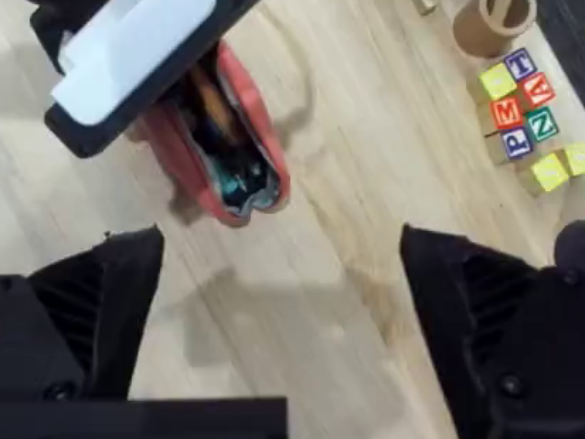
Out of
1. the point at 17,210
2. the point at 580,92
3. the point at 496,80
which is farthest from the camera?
the point at 580,92

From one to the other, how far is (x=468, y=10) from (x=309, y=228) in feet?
0.885

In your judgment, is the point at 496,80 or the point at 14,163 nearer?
the point at 14,163

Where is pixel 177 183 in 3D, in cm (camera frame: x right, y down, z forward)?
(-11.1, -3.5, 49.9)

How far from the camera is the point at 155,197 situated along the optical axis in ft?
1.627

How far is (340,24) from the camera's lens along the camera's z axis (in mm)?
530

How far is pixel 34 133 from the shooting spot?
1.589ft

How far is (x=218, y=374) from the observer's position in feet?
1.621

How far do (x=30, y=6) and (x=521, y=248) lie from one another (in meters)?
0.546

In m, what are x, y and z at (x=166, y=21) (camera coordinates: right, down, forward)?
(-0.048, -0.075, 0.194)

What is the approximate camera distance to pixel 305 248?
512 mm

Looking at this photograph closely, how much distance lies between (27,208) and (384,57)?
382 millimetres

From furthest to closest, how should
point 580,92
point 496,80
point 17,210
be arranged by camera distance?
1. point 580,92
2. point 496,80
3. point 17,210

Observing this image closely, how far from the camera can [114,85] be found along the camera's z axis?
0.201m

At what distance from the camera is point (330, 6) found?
1.738 feet

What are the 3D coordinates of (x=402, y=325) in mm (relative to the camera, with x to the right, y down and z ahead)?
(109, 105, 520)

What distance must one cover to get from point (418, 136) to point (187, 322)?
0.296m

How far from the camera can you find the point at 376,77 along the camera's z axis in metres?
0.532

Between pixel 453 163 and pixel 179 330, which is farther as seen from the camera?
pixel 453 163

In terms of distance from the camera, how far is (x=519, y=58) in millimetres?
520

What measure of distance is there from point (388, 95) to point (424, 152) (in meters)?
0.069

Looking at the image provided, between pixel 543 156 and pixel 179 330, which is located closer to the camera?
pixel 179 330

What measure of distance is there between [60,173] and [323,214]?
0.256 m
